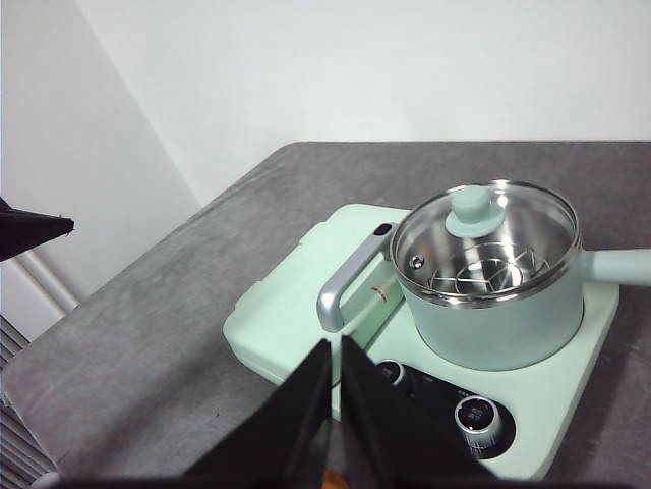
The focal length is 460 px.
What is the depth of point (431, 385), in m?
0.402
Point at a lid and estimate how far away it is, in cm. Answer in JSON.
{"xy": [484, 245], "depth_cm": 38.3}
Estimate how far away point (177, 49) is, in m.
1.170
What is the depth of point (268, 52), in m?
1.002
